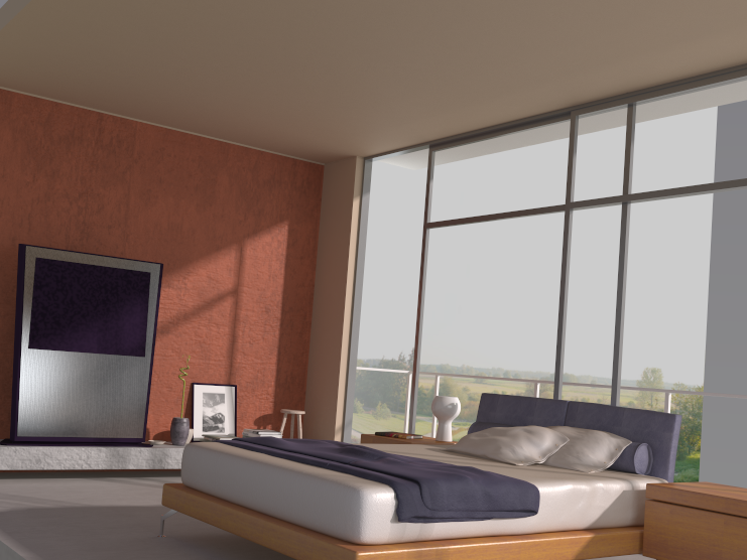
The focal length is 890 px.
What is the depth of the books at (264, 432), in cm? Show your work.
Endpoints: (242, 432), (281, 432)
Real size ≈ 36.4 cm
Size in pixels = 281 - 242 = 39 px
Depth = focal length × real size / size in pixels = 890 × 36.4 / 39 = 830.7 cm
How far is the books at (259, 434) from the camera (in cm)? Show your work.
Endpoints: (242, 433), (281, 434)
Real size ≈ 36.9 cm
Size in pixels = √((281 - 242)² + (434 - 433)²) = 39 px
Depth = focal length × real size / size in pixels = 890 × 36.9 / 39 = 842.1 cm
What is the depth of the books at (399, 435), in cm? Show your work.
Endpoints: (375, 432), (422, 438)
Real size ≈ 37.1 cm
Size in pixels = √((422 - 375)² + (438 - 432)²) = 47 px
Depth = focal length × real size / size in pixels = 890 × 37.1 / 47 = 702.5 cm
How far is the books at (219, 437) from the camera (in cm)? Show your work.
Endpoints: (201, 436), (234, 438)
Real size ≈ 30.3 cm
Size in pixels = √((234 - 201)² + (438 - 436)²) = 33 px
Depth = focal length × real size / size in pixels = 890 × 30.3 / 33 = 817.2 cm
